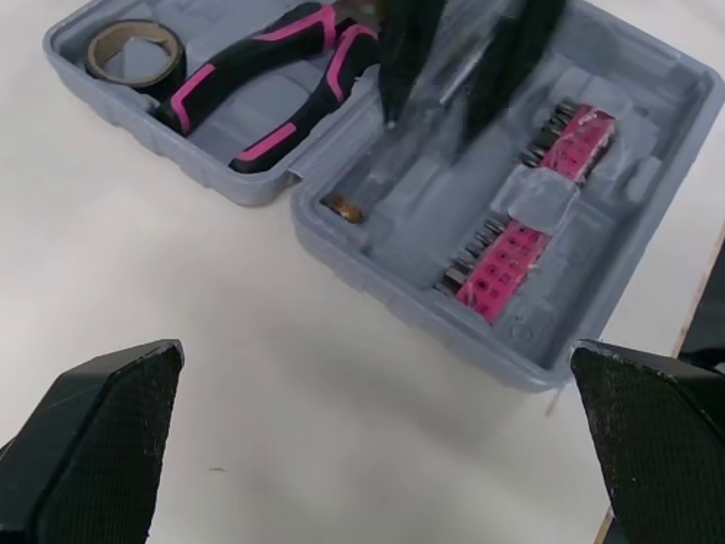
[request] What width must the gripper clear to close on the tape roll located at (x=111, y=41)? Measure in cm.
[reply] I'd say 4.3 cm.
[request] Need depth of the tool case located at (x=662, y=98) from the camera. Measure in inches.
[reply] About 10.6 in.
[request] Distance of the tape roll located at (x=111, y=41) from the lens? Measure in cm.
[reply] Roughly 24.7 cm.
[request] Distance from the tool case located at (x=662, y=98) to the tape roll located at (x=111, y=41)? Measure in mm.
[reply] Straight line: 257 mm.
